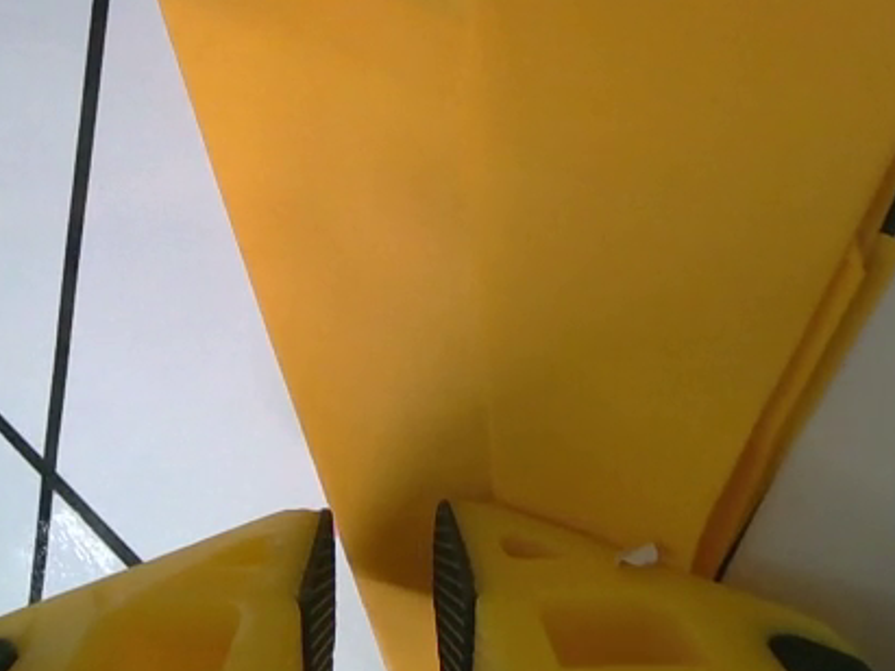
Input: Relative to where the hand is now, is the paper at 610,138 left or right?
Output: right
Input: How much up or down, in end-effector terms, separates the jaws' aim from the paper at 610,138? In cm, please.
Output: up: 4.6
